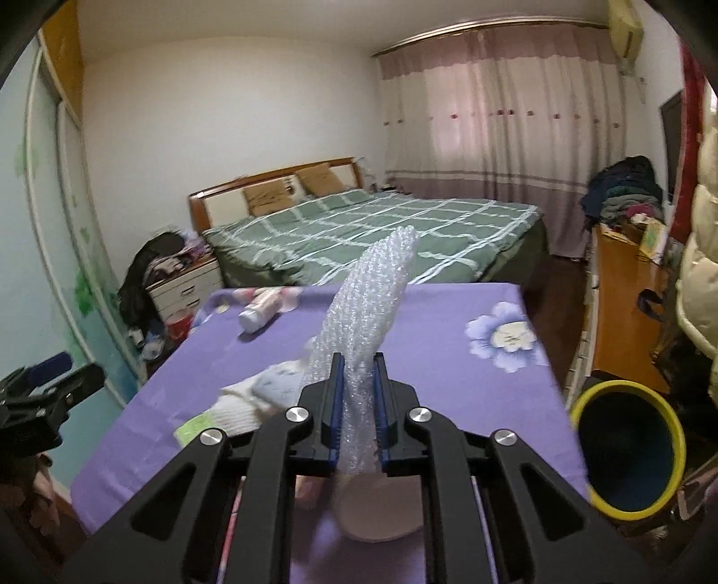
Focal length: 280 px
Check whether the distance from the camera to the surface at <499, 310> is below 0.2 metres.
nope
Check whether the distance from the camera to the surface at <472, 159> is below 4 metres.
yep
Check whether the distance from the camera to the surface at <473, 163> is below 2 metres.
nope
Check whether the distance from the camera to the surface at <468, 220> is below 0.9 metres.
nope
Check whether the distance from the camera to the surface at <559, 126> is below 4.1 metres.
yep
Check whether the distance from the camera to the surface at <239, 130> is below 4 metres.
yep
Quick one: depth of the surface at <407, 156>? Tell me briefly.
Estimated at 3.13 metres.
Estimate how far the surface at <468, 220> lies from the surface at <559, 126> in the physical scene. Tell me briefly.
The distance is about 1.71 metres.
